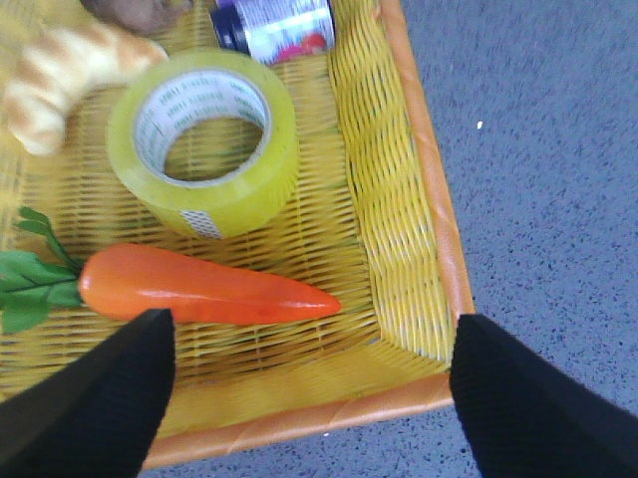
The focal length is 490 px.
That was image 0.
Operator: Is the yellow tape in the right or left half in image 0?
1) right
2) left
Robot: 2
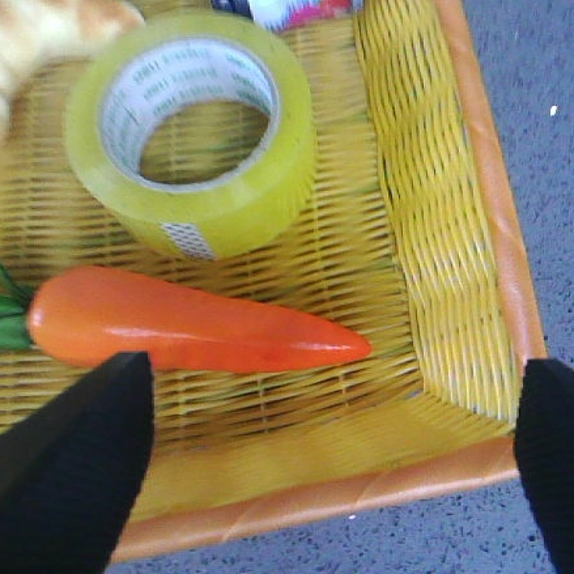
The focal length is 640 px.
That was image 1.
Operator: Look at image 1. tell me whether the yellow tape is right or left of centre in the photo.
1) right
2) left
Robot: 2
